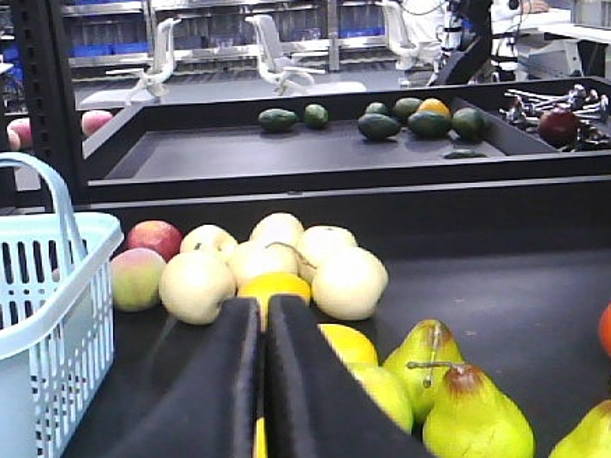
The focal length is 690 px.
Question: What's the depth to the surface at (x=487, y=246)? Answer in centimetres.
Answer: 95.5

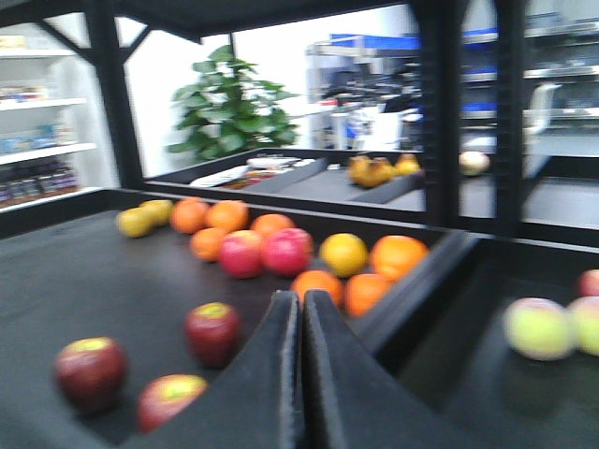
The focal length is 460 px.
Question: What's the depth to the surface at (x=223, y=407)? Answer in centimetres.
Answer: 6.7

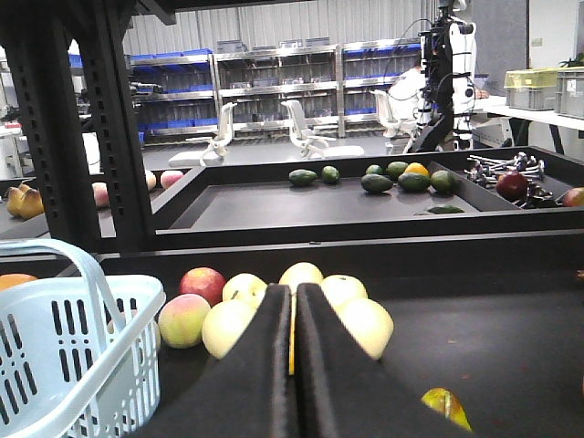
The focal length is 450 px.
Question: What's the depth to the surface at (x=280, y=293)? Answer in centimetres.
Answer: 11.0

